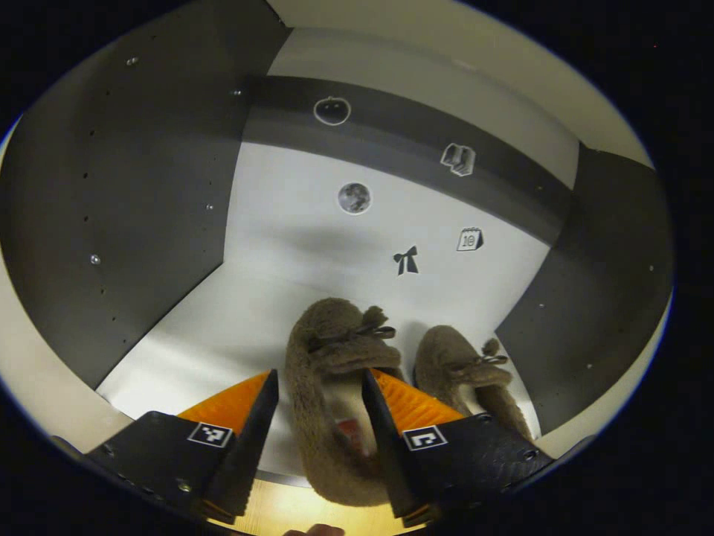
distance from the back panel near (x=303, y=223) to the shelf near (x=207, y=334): 203 mm
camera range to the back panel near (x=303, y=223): 314 mm
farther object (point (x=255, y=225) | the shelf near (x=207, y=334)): point (x=255, y=225)
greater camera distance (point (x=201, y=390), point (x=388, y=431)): point (x=201, y=390)
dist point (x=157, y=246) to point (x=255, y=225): 171 mm
